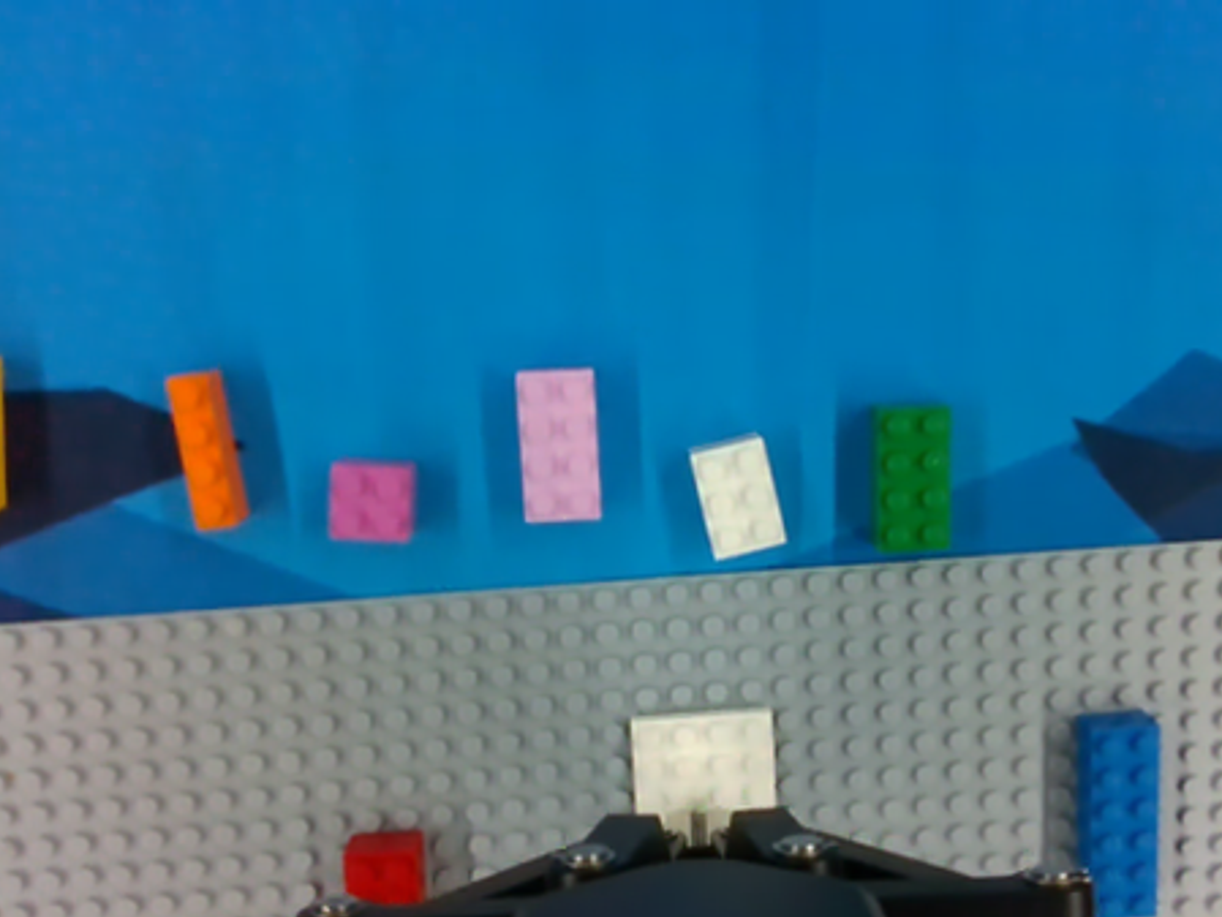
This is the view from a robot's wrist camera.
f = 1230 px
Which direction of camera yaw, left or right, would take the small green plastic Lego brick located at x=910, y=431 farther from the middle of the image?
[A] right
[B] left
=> B
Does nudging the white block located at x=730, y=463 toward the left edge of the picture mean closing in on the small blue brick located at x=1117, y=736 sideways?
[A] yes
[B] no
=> B
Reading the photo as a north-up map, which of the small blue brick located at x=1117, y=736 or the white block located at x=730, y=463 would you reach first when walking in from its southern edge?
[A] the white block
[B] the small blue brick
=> B
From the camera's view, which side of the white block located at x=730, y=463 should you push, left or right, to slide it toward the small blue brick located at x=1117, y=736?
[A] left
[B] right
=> A
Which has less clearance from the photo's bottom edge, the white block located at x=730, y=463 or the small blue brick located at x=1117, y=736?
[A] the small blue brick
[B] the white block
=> A
